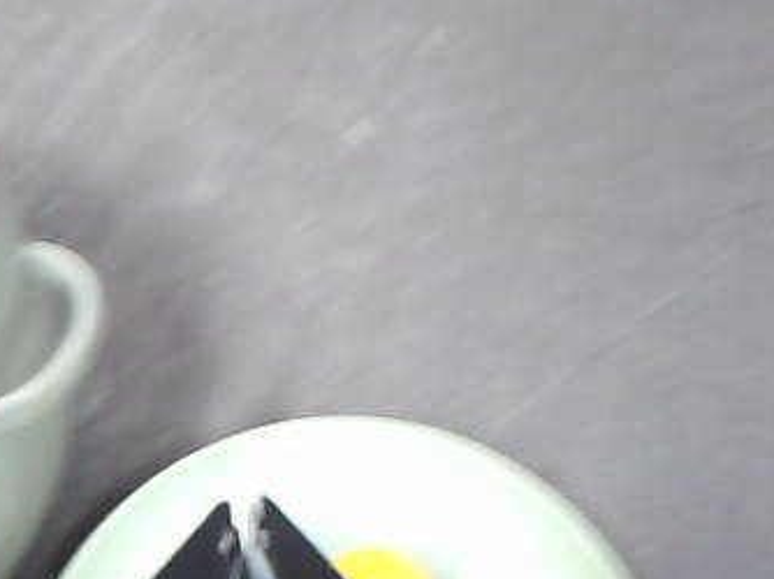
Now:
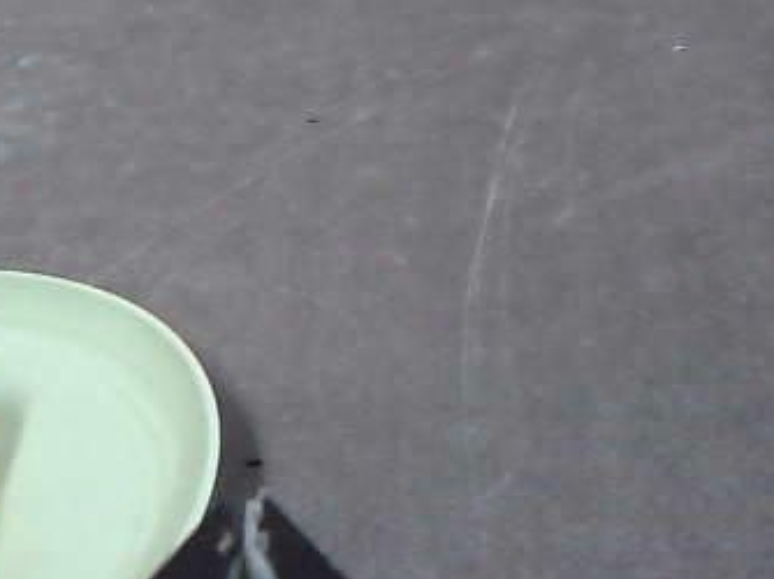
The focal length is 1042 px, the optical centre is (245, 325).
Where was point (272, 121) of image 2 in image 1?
[704, 200]
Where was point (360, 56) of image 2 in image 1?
out of view
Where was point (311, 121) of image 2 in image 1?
[748, 208]
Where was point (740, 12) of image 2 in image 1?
out of view
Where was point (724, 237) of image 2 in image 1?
out of view
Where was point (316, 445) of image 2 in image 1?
out of view
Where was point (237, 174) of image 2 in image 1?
[664, 280]
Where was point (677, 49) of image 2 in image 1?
out of view
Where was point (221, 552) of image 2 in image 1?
on the gripper
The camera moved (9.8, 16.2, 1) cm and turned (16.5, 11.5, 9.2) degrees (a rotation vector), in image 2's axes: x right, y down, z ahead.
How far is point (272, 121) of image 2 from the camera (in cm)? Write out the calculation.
Match in image 1: (704, 200)
Lens distortion: small
With the camera's turn undone = (704, 200) rotated by (-16.5, -11.5, -9.2) degrees = (471, 449)
Shift in y = 449 - 121 = 328 px
Pixels from centre = 449 - 325 = 124 px
Depth = (focal length * move down - pixels from centre * move ahead) / shift = (1042 * 16.2 - 124 * 1) / 328 = (16880.4 - 124) / 328 = 16756.4 / 328 = 51.1 cm
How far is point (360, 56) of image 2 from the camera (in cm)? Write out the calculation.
Match in image 1: out of view, so can't triangulate
Depth by eye ~ 57.1 cm
